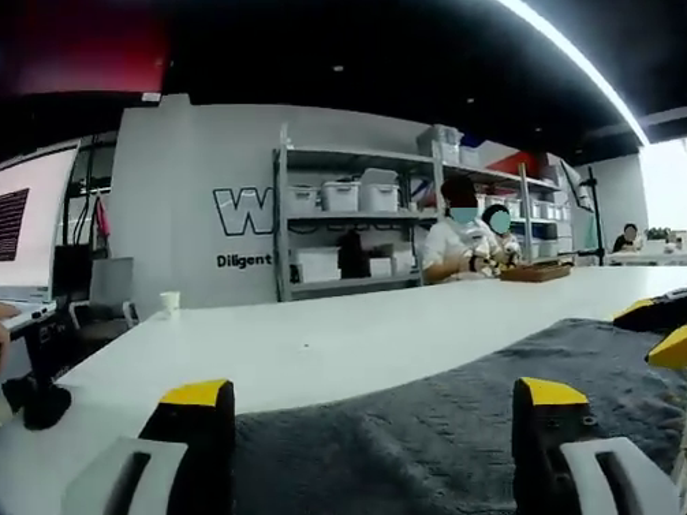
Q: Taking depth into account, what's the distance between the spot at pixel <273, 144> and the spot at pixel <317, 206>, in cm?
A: 95.1 cm
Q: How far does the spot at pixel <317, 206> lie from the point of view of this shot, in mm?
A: 2565 mm
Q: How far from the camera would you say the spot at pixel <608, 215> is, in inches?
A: 153.6 in
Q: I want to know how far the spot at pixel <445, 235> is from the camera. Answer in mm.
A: 1628 mm
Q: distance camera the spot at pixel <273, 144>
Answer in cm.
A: 285.2 cm
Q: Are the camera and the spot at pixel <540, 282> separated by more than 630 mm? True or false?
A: True
